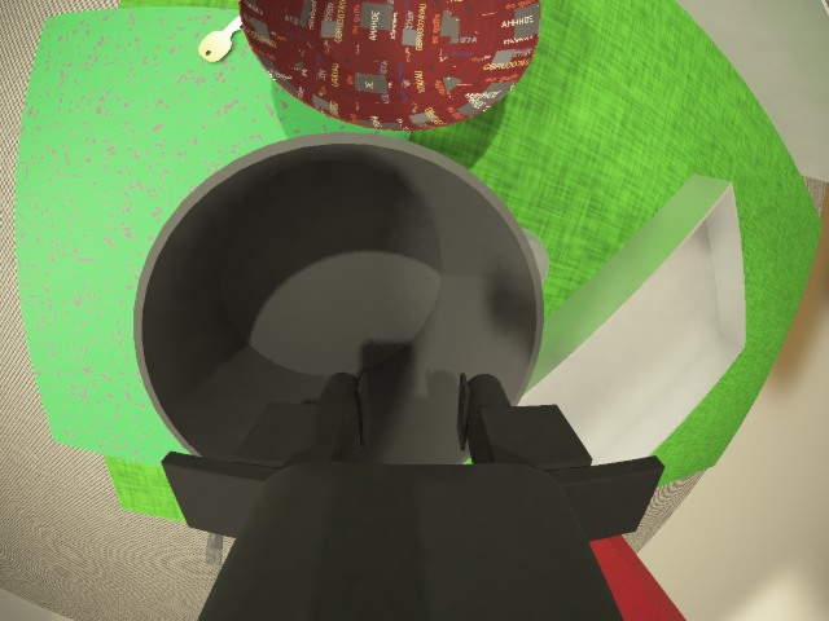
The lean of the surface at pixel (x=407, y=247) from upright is 90°.
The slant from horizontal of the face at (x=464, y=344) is 88°.
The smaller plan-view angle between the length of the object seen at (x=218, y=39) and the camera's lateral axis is 44°.
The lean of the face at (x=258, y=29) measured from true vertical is 23°.
